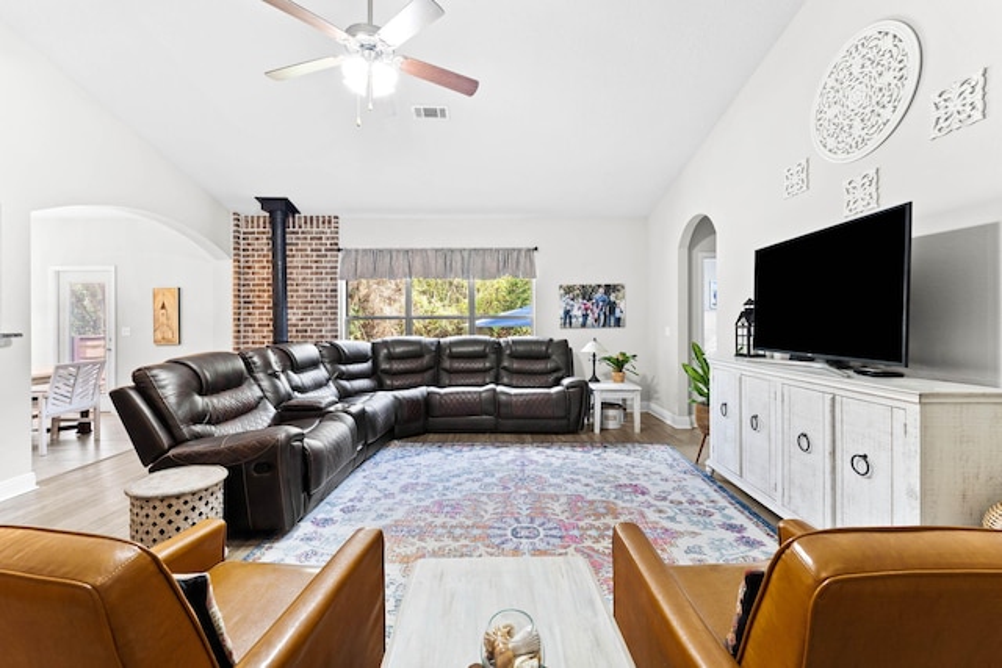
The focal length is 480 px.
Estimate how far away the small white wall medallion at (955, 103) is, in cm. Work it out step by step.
Edge pixels: (985, 68), (930, 138)
Physical span ≈ 37.9 cm
Apparent span = √((985 − 930)² + (138 − 68)²) = 89 px
Distance from the camera = focal length × physical span / apparent span = 480 × 37.9 / 89 = 204.4 cm
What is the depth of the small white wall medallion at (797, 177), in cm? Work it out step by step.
Edge pixels: (796, 162), (796, 196)
Physical span ≈ 21.9 cm
Apparent span = 196 − 162 = 34 px
Distance from the camera = focal length × physical span / apparent span = 480 × 21.9 / 34 = 309.2 cm
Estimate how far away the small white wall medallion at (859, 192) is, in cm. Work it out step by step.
Edge pixels: (862, 172), (862, 214)
Physical span ≈ 22.8 cm
Apparent span = 214 − 172 = 42 px
Distance from the camera = focal length × physical span / apparent span = 480 × 22.8 / 42 = 260.6 cm
